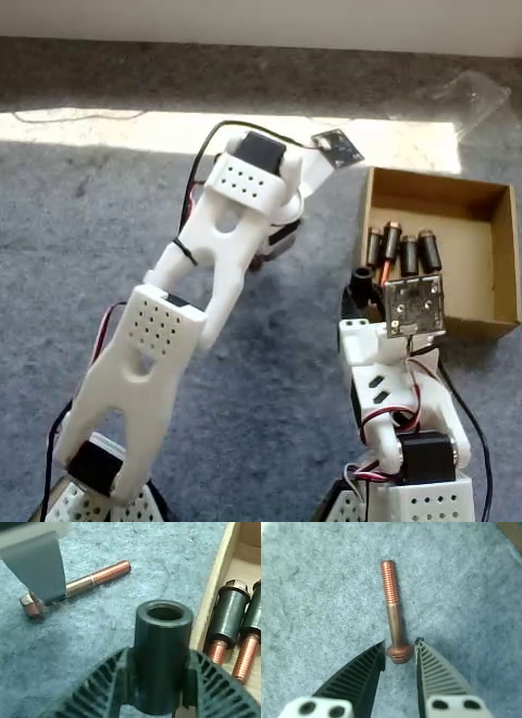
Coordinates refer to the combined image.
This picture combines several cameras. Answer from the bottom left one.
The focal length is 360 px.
[request] How long is the black sleeve @ (163, 630), in millimetres? Reply in plain English.
[reply] The estimate for the length of the black sleeve @ (163, 630) is 40 mm.
[request] How wide should I open the fingers to get around the black sleeve @ (163, 630), in millimetres? Reply in plain English.
[reply] The span of the black sleeve @ (163, 630) from edge to edge is 18 mm.
